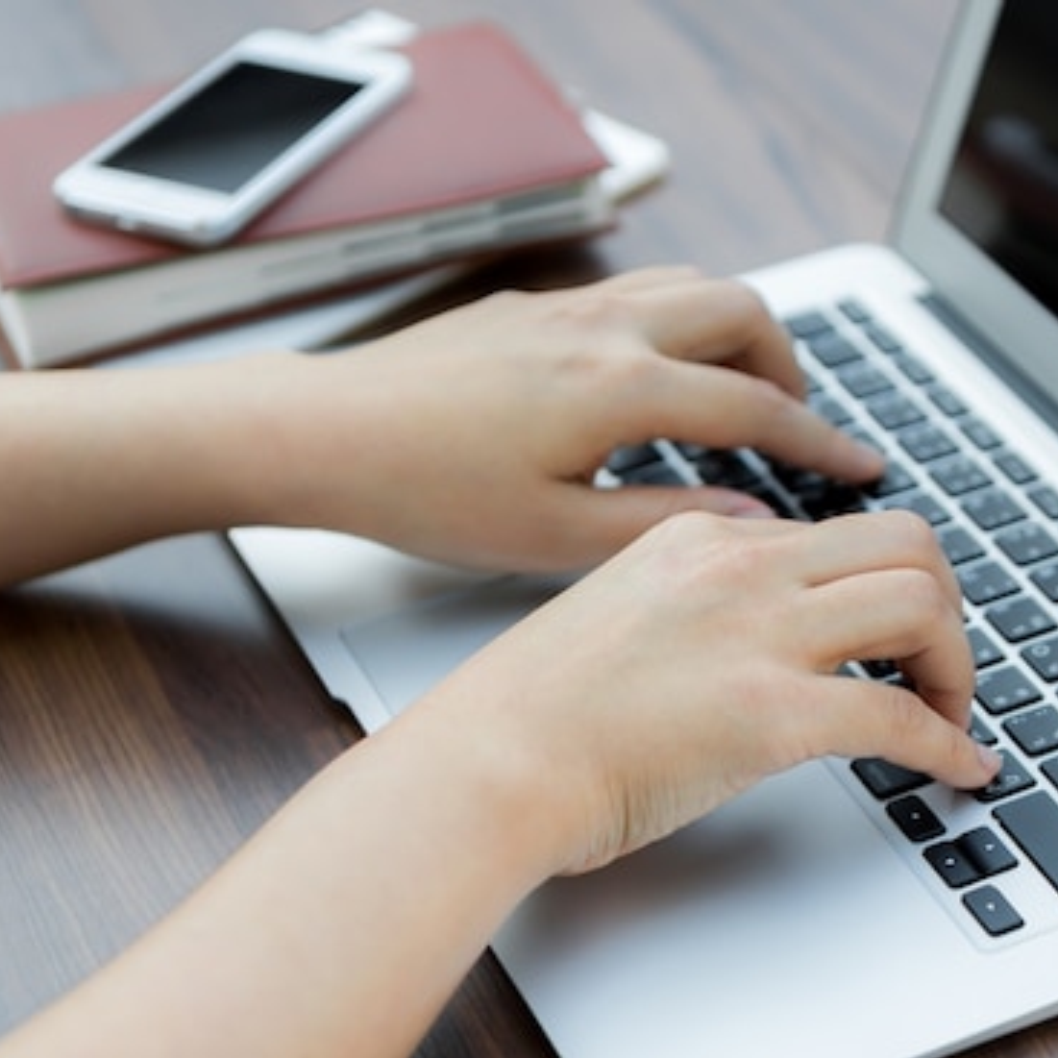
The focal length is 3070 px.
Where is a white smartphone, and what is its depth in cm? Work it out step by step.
Pixel: (232, 136)
Endpoints: (76, 214), (402, 56)
Size in the image = √((402 − 76)² + (214 − 56)²) = 362 px
Real size ≈ 10.7 cm
Distance = focal length × real size ÷ size in the image = 3070 × 10.7 ÷ 362 = 90.7 cm
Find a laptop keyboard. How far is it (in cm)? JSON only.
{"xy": [1042, 658], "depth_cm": 78.3}
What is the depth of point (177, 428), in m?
0.804
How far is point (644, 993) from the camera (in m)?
0.698
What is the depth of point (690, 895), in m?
0.721
